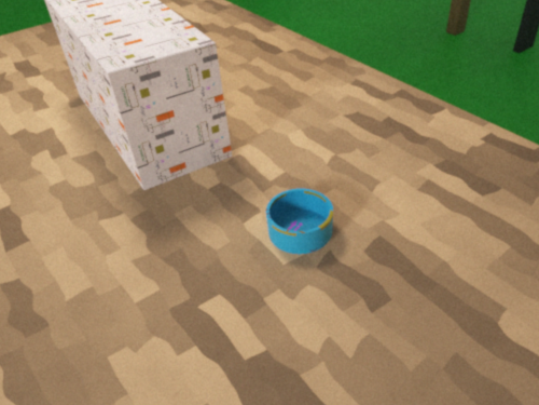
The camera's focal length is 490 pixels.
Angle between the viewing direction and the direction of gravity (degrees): 49
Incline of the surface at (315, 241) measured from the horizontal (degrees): 89
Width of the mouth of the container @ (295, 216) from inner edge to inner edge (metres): 0.049
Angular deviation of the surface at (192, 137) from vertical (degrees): 0
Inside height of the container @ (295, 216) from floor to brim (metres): 0.021
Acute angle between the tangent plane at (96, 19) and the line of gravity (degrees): 90
